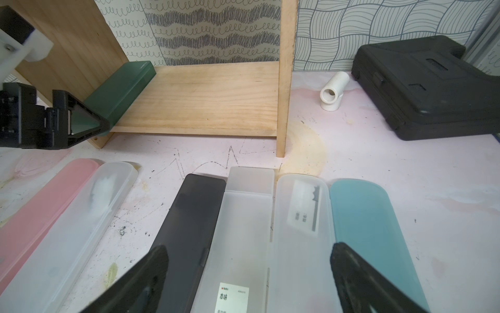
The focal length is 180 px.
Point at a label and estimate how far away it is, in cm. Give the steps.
Pixel: (231, 295)
Edges: (217, 297), (247, 301)
Size in pixels = √((247 - 217)² + (301 - 297)²) = 30 px
Actual size ≈ 3.2 cm
Depth = focal length × actual size / size in pixels = 180 × 3.2 / 30 = 19.2 cm
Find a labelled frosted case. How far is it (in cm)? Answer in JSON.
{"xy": [72, 251], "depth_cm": 25.1}
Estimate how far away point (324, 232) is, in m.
0.220
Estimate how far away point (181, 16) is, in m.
0.471
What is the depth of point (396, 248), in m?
0.204
